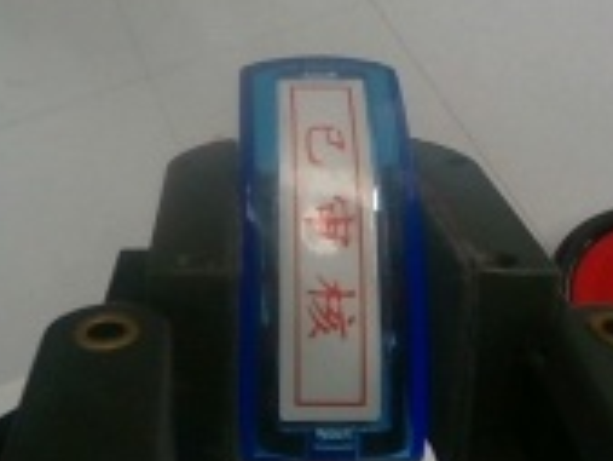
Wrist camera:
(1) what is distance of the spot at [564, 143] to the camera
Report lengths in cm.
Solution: Roughly 26.9 cm from the viewpoint.
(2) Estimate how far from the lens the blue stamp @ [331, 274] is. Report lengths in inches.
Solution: 3.3 in or so.
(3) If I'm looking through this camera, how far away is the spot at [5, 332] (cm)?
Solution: I'd estimate 24.0 cm.
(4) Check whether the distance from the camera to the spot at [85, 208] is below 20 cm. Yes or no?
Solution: No.
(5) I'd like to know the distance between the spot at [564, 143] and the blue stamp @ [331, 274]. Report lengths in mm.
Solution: The distance is about 205 mm.
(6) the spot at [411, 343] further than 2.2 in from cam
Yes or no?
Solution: Yes.
